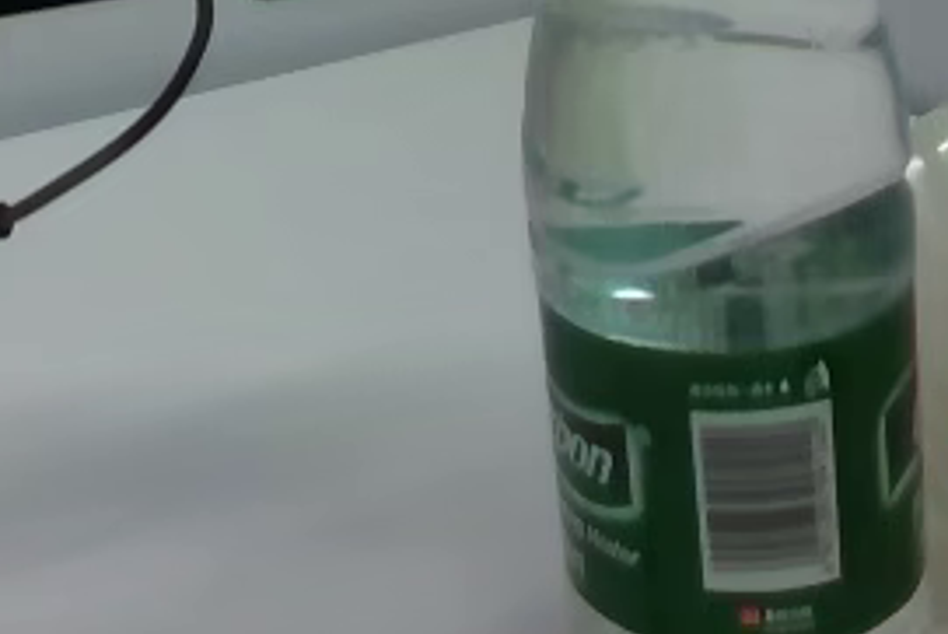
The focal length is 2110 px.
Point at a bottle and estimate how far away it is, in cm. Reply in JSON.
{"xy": [711, 117], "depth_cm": 32.5}
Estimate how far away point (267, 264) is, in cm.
61.2
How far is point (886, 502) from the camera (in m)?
0.342
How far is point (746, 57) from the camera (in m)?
0.324
